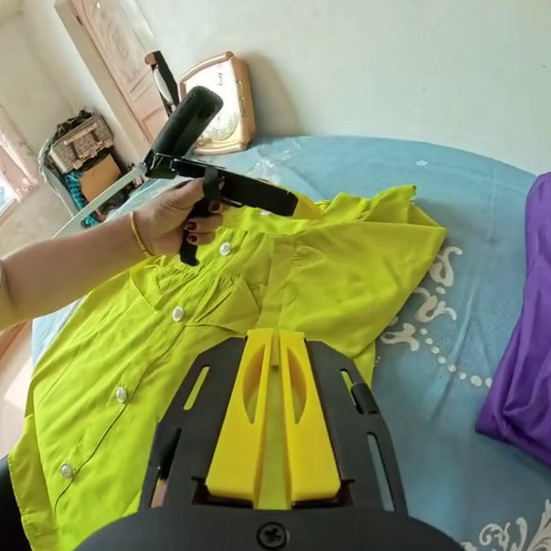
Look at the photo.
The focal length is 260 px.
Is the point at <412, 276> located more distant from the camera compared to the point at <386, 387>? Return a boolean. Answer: True
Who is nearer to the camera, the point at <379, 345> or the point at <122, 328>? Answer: The point at <379, 345>
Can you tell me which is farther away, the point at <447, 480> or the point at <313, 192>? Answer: The point at <313, 192>
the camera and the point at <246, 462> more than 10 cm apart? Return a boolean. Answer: False
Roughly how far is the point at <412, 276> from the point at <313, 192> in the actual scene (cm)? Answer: 31.8 cm
